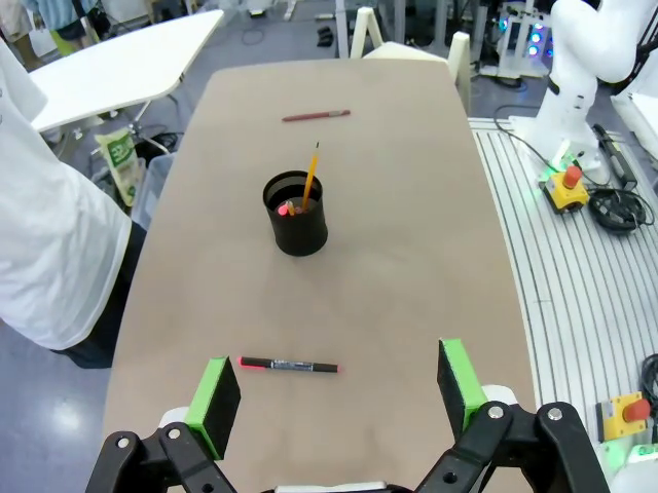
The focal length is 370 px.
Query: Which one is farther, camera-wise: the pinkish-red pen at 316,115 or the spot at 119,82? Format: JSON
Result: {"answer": "spot at 119,82"}
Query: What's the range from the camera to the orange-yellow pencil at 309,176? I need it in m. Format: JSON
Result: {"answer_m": 0.491}
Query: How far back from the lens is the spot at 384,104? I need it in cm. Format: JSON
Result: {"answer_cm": 74.7}
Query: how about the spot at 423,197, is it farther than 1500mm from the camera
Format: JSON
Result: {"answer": false}
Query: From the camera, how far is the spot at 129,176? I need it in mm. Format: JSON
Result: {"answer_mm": 1769}
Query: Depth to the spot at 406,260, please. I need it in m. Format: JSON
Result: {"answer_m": 0.546}
